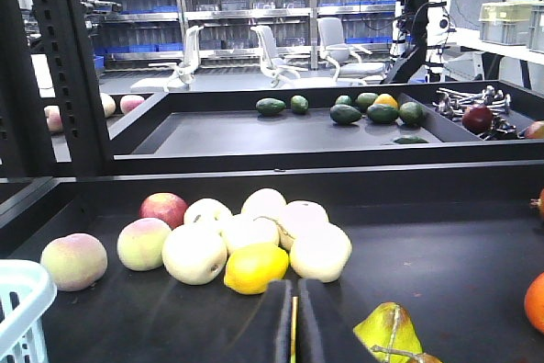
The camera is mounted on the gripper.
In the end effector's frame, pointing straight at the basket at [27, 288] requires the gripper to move down.
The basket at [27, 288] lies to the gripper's left.
